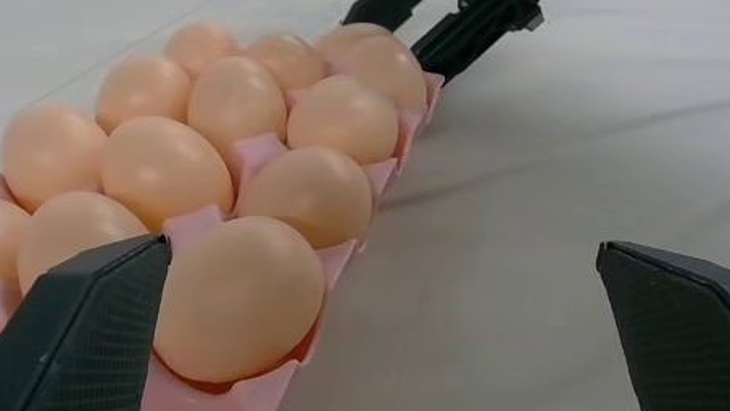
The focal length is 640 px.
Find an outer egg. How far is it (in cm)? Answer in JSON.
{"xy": [242, 295], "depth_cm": 14.8}
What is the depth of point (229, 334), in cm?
14.6
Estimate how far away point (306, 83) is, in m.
0.25
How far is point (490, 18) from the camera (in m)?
0.28
